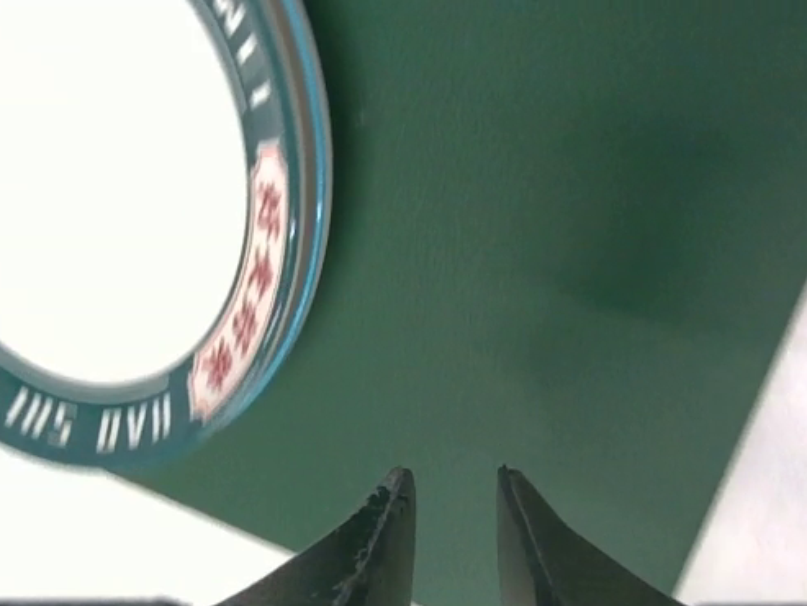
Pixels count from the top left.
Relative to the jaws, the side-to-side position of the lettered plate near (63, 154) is 13.1 cm left.
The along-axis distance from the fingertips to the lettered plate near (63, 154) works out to 12.9 cm.
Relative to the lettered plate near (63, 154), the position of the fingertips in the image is lower.
